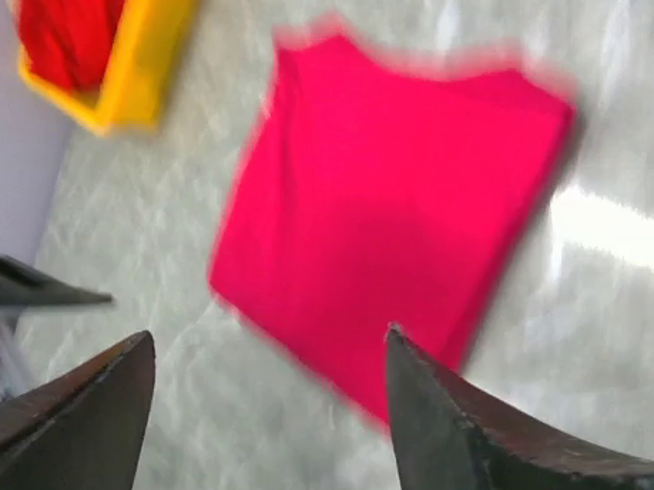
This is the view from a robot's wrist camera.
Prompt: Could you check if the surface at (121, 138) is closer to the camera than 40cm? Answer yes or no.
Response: No.

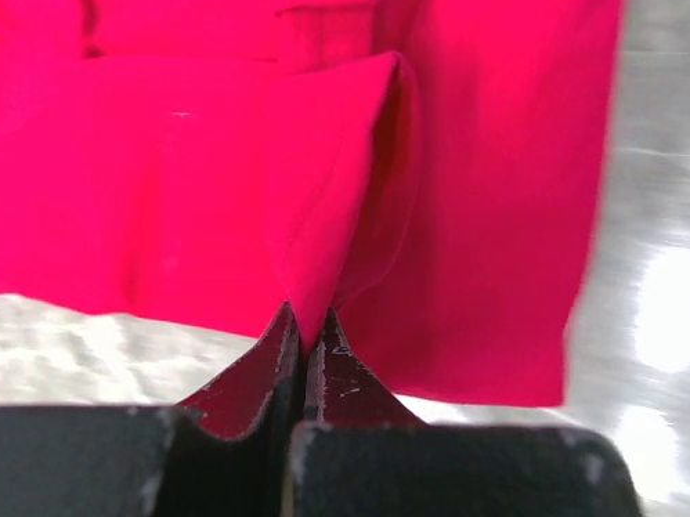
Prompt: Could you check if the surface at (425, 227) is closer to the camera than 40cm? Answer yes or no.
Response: Yes.

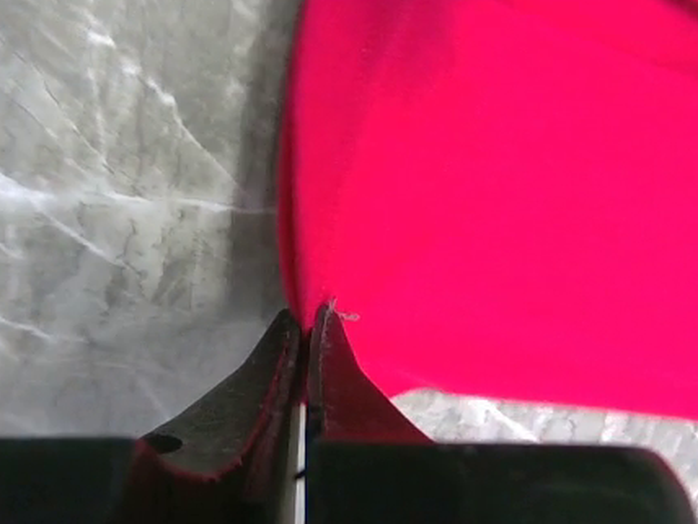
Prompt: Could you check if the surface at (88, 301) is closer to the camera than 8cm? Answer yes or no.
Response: No.

